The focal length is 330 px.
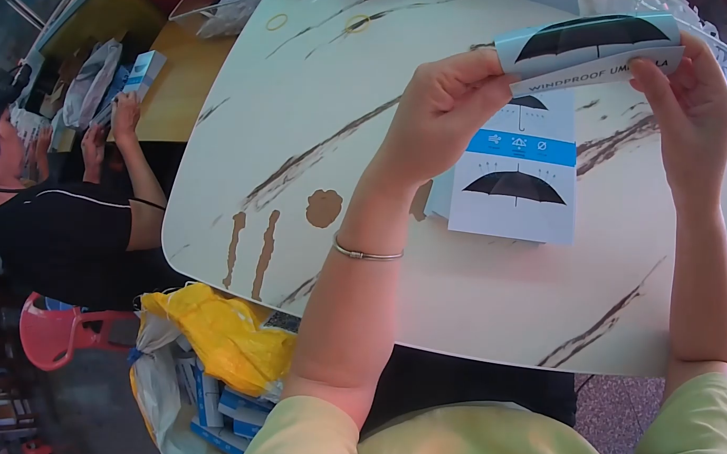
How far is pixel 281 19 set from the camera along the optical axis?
1.424 ft

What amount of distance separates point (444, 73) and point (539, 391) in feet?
1.330

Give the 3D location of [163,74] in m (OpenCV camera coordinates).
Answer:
(-0.635, -0.460, 0.780)

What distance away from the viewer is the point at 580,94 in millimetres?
300

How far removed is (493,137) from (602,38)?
0.558 feet

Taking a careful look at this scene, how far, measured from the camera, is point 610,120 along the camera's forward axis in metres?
0.283

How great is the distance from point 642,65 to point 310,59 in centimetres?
38.8

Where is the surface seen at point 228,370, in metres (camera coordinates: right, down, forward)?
(-0.137, 0.139, 0.278)

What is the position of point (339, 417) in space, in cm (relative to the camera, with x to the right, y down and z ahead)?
(-2.4, 15.3, 22.9)

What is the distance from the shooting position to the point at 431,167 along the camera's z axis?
19.6 cm

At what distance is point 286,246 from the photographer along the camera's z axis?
35.1cm

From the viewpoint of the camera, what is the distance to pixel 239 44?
0.444 meters

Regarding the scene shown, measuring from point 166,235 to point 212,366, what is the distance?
8.81 inches

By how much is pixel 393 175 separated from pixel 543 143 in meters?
0.176

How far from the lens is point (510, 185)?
28.0cm

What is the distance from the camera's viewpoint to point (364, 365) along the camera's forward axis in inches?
10.46

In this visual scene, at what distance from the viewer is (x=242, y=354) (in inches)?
11.67
